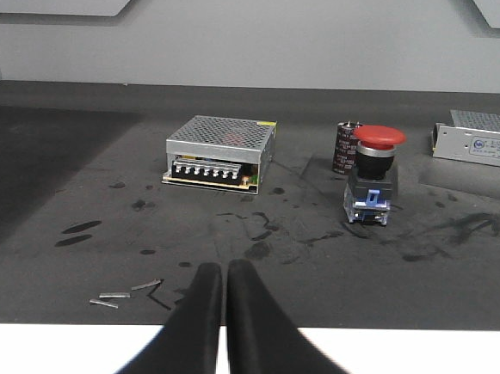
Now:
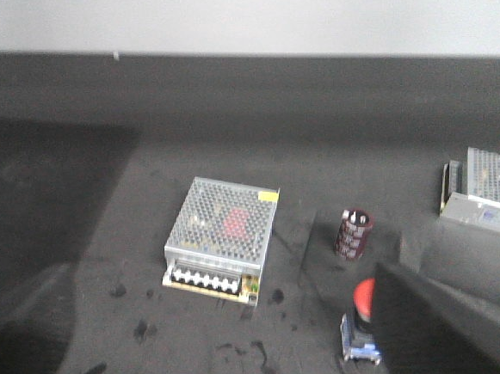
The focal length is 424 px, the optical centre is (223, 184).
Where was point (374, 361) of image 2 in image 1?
[382, 223]
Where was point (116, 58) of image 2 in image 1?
[125, 85]
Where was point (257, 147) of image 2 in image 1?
hidden
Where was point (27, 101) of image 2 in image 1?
[40, 100]
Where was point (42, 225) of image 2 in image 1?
[44, 153]
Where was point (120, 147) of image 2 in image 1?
[124, 121]
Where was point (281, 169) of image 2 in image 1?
[278, 133]
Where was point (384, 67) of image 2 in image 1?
[367, 93]
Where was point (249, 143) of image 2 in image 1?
hidden
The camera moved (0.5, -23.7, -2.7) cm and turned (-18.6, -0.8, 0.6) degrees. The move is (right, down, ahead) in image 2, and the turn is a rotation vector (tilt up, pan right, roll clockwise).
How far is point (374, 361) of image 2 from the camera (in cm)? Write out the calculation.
In image 1: (382, 223)
Lens distortion: small
Corrected for the turn = (382, 223) rotated by (18.6, 0.8, -0.6) degrees = (392, 81)
Disparity in y = 81 - 361 = -280 px
Pixels from centre = 81 - 184 = -103 px
Depth = (focal length · move down - pixels from centre · move ahead) / disparity = (424 · (-23.7) - (-103) · (-2.7)) / (-280) = (-10048.8 - 278.1) / (-280) = -10326.9 / (-280) = 36.9 cm
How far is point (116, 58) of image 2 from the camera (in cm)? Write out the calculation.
In image 1: (125, 85)
Lens distortion: small
Corrected for the turn = (125, 85) rotated by (18.6, 0.8, -0.6) degrees = (116, -76)
Disparity in y = -76 - 58 = -134 px
Pixels from centre = -76 - 184 = -260 px
Depth = (focal length · move down - pixels from centre · move ahead) / disparity = (424 · (-23.7) - (-260) · (-2.7)) / (-134) = (-10048.8 - 702) / (-134) = -10750.8 / (-134) = 80.2 cm
